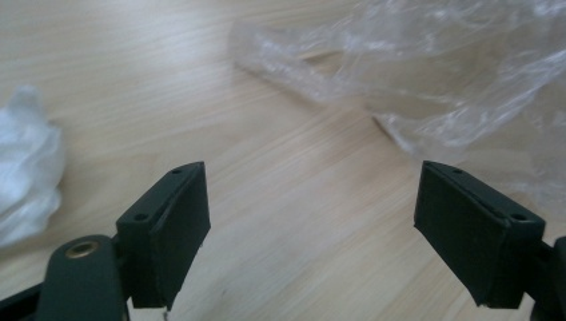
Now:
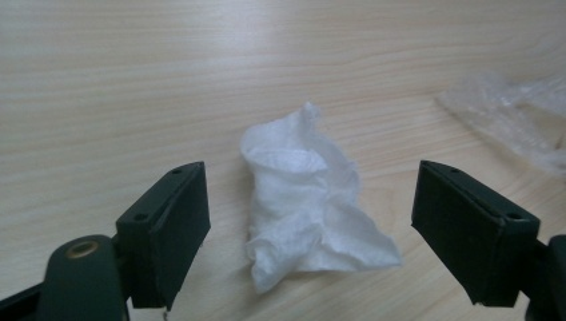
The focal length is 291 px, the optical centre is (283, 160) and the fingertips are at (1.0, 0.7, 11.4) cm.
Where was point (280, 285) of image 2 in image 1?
out of view
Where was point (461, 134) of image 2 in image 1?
[256, 88]
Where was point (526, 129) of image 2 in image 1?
[317, 71]
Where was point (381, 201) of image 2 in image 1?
[138, 166]
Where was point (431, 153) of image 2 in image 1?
[216, 111]
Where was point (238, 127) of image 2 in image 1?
out of view
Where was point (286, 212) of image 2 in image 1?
out of view
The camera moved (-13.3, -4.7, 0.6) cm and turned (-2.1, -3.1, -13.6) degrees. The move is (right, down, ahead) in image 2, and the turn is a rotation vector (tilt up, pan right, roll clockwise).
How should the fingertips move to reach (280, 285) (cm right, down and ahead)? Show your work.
Same point in image 1: out of view, so can't triangulate
Depth ≈ 13.7 cm
Right of the camera = (x − centre x) × depth / focal length = (280 − 283) × 13.7 / 291 = -0.1 cm
Down from the camera = (y − centre y) × depth / focal length = (285 − 160) × 13.7 / 291 = 5.9 cm
Offset = (right, down, depth) − fingertips = (-0.1, 5.9, 13.7) − (1.0, 0.7, 11.4) = (-1.1, 5.2, 2.3) cm
Would the fingertips close on that exact spot? no
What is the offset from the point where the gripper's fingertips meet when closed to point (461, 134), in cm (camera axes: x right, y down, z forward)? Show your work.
Same point in image 1: (256, 88)
Lens distortion: small
With the camera's turn undone = (256, 88) rotated by (2.1, 3.1, 13.6) degrees = (291, 74)
Shift in x = 291 − 461 = -170 px
Pixels from centre = 291 − 283 = 8 px
Depth = (focal length × move right − pixels from centre × move ahead) / shift = (291 × (-13.3) − 8 × 0.6) / (-170) = (-3870.3 − 4.8) / (-170) = -3875.1 / (-170) = 22.8 cm
Right of the camera ≈ 14.1 cm
Down from the camera ≈ -2.1 cm
Offset = (right, down, depth) − fingertips = (14.1, -2.1, 22.8) − (1.0, 0.7, 11.4) = (13.1, -2.8, 11.4) cm
Would the fingertips close on that exact spot? no
